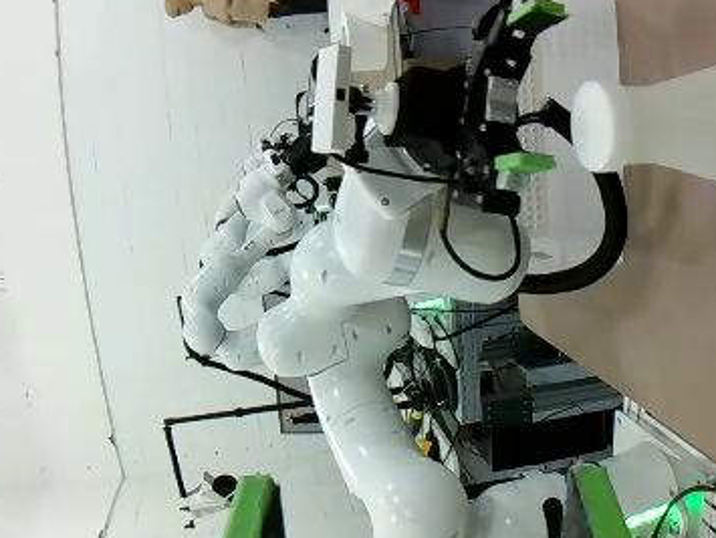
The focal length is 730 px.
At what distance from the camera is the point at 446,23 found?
3865 millimetres

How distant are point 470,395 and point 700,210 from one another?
4.770ft

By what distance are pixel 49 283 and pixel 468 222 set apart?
177.71 inches

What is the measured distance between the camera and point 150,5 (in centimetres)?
431.8

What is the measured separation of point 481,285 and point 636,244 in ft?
0.60

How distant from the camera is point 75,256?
4.55 m

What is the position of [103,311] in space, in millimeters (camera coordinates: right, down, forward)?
(-1697, 267, 4674)

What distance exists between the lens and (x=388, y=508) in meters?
0.82

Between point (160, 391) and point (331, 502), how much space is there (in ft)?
4.78

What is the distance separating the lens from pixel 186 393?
16.083ft

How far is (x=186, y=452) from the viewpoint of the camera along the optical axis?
15.617 ft

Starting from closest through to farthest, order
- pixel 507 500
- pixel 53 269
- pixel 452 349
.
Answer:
pixel 507 500 < pixel 452 349 < pixel 53 269

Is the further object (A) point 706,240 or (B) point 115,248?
(B) point 115,248

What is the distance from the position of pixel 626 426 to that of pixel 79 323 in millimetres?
4320

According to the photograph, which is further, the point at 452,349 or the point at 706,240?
the point at 452,349

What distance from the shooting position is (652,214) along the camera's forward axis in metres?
0.64

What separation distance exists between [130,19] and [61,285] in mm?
1778

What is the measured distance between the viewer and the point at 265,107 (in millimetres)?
4604

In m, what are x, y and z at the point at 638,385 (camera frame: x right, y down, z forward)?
(0.281, 0.115, 0.689)

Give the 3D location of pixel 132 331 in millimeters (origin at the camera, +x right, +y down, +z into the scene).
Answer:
(-1519, 406, 4741)

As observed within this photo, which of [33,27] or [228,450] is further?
[228,450]

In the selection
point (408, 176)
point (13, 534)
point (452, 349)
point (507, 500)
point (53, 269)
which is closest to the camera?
point (408, 176)

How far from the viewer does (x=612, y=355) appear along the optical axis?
0.75 m
